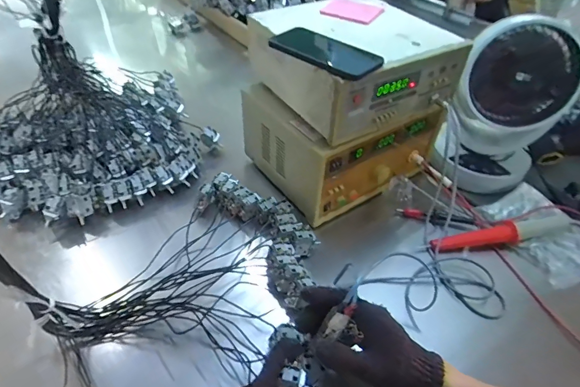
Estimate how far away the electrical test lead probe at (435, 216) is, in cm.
73.9
